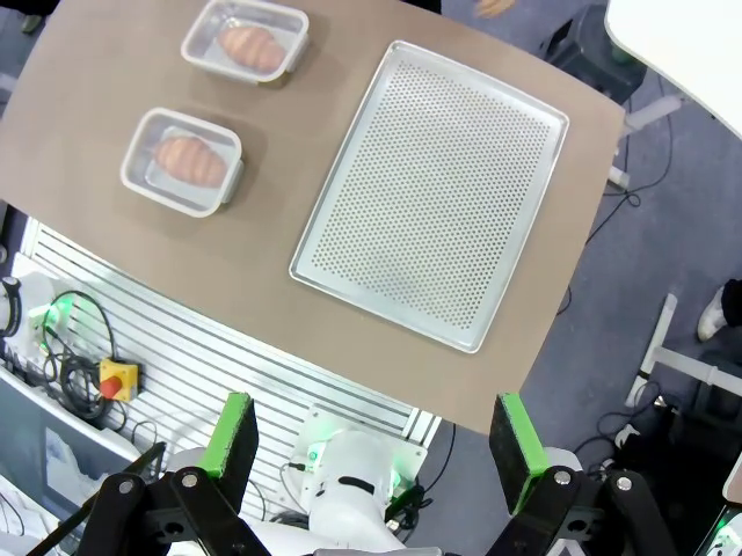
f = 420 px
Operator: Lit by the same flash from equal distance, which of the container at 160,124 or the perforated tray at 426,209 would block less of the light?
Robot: the container
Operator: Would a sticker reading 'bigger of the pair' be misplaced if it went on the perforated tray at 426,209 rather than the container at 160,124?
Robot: no
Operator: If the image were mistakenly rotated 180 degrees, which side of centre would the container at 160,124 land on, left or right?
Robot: right
